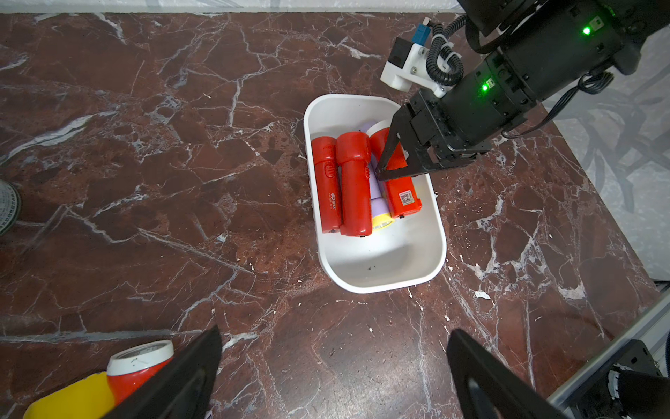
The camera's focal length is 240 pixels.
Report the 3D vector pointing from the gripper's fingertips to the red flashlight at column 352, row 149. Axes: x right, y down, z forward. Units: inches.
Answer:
(0.9, -4.7, 7.8)
